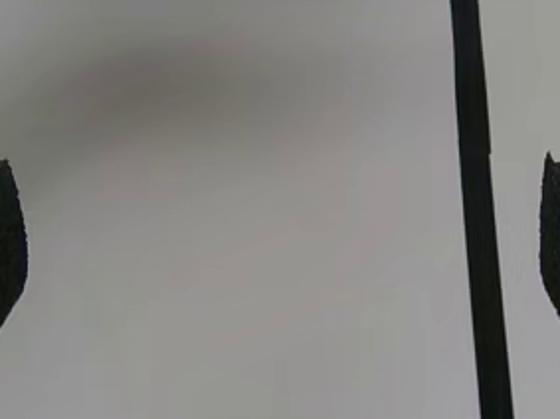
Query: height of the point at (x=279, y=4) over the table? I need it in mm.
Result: Its height is 0 mm.
